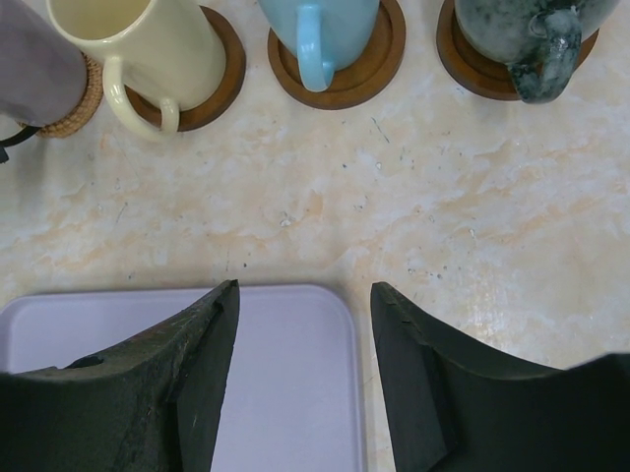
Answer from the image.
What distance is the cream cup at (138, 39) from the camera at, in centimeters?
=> The range from the camera to the cream cup at (138, 39) is 23.1 cm.
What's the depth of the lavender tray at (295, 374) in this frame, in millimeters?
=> The depth of the lavender tray at (295, 374) is 285 mm.
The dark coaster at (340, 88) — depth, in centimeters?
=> The dark coaster at (340, 88) lies at roughly 29.6 cm from the camera.
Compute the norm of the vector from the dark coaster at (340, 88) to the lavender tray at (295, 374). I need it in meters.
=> The direct distance between the dark coaster at (340, 88) and the lavender tray at (295, 374) works out to 0.218 m.
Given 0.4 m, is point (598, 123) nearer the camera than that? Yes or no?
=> yes
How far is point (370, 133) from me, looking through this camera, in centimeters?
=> The camera sees point (370, 133) at a depth of 29.7 cm.
